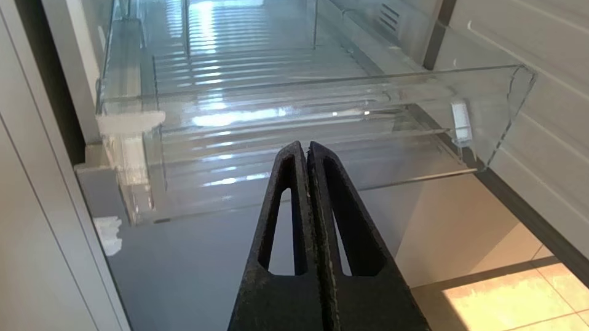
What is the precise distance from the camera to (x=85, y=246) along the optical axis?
0.776 meters

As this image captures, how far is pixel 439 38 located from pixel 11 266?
85.6 cm

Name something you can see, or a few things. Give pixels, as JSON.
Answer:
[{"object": "see-through fridge drawer", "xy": [307, 124]}]

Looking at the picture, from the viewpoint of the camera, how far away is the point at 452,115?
0.499 metres

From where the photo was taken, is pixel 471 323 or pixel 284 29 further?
pixel 471 323

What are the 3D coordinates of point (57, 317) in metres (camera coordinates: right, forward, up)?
(-0.548, 0.879, -0.352)

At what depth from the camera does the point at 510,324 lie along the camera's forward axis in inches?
51.33

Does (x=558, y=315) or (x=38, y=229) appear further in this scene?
(x=558, y=315)

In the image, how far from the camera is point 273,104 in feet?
1.323

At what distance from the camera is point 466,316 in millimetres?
1326

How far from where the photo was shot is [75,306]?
87.4 cm

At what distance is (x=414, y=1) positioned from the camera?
1.919 ft

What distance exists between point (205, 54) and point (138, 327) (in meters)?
0.618

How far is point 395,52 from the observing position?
61.8 centimetres

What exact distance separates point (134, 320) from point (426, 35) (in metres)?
0.797

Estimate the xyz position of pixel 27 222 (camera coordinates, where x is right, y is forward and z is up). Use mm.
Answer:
(-487, 691, -104)

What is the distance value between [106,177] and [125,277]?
10.22 inches

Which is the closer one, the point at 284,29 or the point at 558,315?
the point at 284,29
